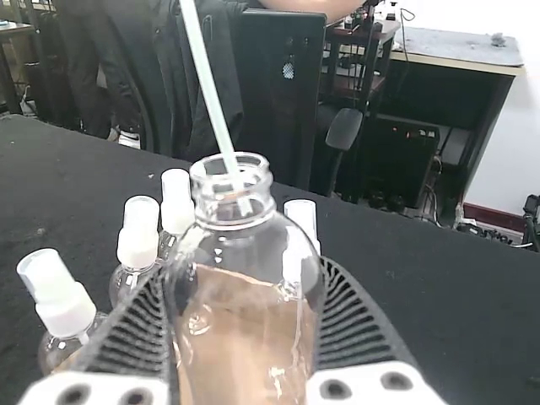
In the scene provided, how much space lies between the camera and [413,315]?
332 mm

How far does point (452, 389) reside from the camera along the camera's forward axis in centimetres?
27.8

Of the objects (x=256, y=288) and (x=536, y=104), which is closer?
(x=256, y=288)

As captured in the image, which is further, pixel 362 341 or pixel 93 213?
pixel 93 213

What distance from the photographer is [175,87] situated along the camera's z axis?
0.729m

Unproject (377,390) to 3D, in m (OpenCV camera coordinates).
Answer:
(0.022, 0.037, 0.074)

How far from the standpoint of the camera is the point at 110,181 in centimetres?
49.7

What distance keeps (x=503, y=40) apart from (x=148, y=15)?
55.99 inches

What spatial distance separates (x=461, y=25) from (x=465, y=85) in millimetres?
272

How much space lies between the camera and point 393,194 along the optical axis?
165.0 centimetres

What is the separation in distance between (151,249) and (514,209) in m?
1.737

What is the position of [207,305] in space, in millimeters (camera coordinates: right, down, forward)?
(-16, 29, 105)

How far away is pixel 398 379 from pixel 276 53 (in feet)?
2.088

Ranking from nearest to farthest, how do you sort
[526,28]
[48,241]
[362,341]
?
[362,341], [48,241], [526,28]

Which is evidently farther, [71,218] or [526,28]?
[526,28]

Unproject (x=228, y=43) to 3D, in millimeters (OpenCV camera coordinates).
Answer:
(-60, -256, 633)

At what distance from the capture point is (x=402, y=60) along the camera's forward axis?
1420mm

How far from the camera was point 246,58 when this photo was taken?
653mm

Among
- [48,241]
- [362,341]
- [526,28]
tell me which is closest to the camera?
[362,341]

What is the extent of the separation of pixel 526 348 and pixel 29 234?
1.570 feet

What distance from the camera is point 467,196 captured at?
1705 millimetres

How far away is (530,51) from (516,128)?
0.920ft

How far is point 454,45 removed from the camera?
145.8 centimetres
